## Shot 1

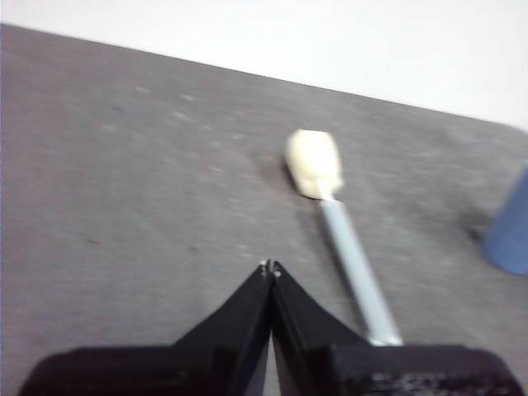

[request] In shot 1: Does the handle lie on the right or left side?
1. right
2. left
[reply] 1
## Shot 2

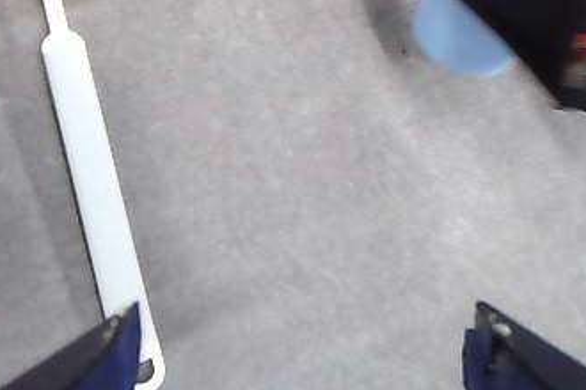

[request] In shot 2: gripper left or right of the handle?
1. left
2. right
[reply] 2
